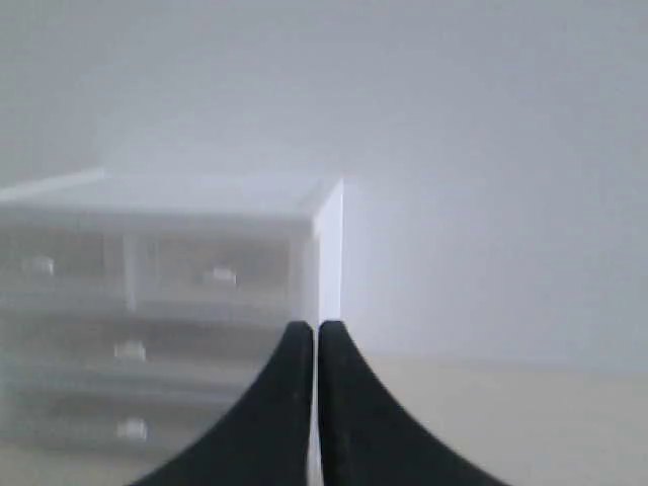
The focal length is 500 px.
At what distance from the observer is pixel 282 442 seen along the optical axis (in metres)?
0.07

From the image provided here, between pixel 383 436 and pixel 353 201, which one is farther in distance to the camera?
pixel 353 201

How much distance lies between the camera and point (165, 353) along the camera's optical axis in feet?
1.54

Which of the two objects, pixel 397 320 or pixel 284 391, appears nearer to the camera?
pixel 284 391

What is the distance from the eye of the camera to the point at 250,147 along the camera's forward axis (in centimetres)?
58.7

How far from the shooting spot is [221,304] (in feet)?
1.48

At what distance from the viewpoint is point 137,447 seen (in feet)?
1.62

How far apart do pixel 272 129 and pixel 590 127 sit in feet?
1.14

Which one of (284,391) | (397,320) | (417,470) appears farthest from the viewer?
(397,320)

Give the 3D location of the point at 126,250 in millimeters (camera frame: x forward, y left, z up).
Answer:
(455, 178, -25)

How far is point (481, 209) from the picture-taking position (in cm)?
57.2

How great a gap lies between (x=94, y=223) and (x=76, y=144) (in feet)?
0.69

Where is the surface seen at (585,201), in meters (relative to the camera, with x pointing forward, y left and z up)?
(0.557, -0.291, 0.023)

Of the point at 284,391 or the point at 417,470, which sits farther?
the point at 284,391

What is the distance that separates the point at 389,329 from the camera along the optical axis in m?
0.62

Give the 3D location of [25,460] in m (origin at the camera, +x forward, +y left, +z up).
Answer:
(0.490, 0.290, -0.231)

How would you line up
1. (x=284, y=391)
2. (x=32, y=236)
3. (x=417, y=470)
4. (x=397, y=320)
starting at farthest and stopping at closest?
(x=397, y=320) > (x=32, y=236) > (x=284, y=391) > (x=417, y=470)

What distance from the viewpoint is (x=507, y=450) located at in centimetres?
47.2

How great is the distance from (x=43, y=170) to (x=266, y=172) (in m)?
0.29

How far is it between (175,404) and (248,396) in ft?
1.44

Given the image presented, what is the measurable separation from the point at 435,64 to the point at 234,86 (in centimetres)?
22.6

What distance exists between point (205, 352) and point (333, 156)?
0.849ft

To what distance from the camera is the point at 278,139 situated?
0.58 meters
